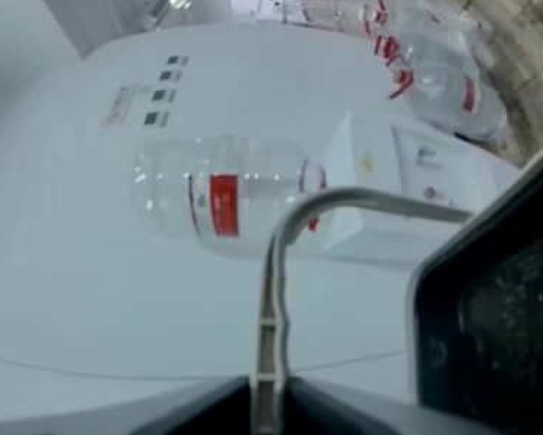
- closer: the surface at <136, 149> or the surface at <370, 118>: surface at <370, 118>
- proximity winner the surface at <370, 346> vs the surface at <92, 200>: surface at <370, 346>
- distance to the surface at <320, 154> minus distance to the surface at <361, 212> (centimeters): 39
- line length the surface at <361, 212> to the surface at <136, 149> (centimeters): 79
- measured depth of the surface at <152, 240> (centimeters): 63
